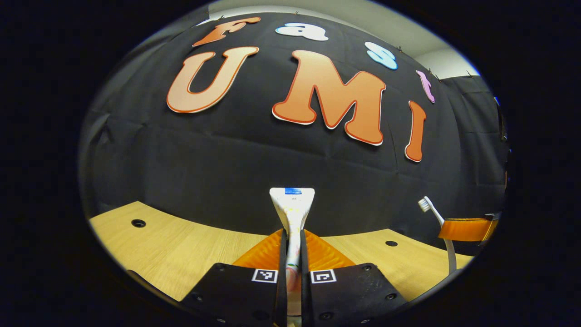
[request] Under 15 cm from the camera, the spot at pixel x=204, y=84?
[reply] No
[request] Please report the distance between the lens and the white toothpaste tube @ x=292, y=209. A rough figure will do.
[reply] 14 cm
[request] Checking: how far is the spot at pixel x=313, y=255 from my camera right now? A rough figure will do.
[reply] 8 cm
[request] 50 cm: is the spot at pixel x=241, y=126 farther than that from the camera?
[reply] No
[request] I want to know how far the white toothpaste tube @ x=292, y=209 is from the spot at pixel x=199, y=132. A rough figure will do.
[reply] 37 cm
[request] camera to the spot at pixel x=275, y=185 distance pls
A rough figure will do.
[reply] 40 cm
